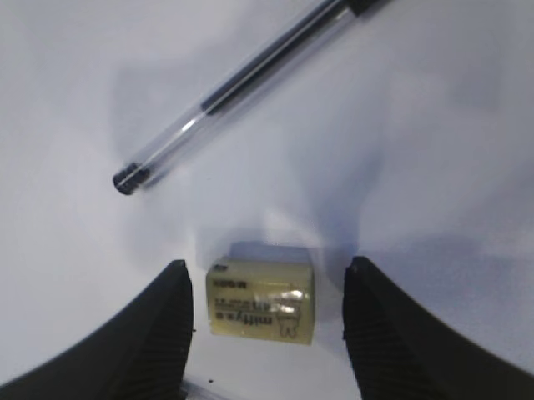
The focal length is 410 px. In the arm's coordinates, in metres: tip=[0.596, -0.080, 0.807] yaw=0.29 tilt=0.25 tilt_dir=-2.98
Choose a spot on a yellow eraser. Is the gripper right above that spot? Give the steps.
Yellow eraser: at (263, 301)
Where the gripper would land: (264, 270)
Error right in the picture ≈ 0.000 m
Error up in the picture ≈ -0.008 m
Picture right, in the arm's axes = (cos(yaw), sin(yaw)) = (cos(0.29), sin(0.29)) = (0.958, 0.286)
Picture up, in the arm's axes = (-sin(yaw), cos(yaw)) = (-0.286, 0.958)
Move = error right × picture right + error up × picture up = 0.000 × (0.958, 0.286) + (-0.008) × (-0.286, 0.958) = (0.002, -0.008) m
Target = tip + move = (0.596, -0.080) + (0.002, -0.008) = (0.598, -0.088) m
Length of the move = √(0.002² + (-0.008)²) = 0.008 m
Lined up (within 0.02 m)? 0.008 < 0.02, so yes
